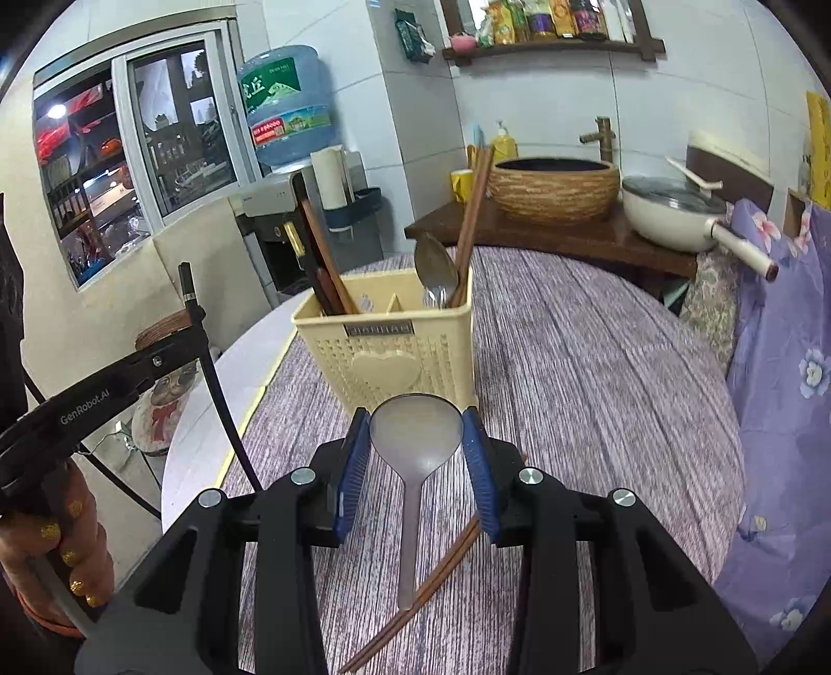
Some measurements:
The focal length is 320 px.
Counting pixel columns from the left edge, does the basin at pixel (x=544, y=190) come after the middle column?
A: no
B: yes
B: yes
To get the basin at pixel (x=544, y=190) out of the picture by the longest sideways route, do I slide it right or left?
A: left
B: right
A: left
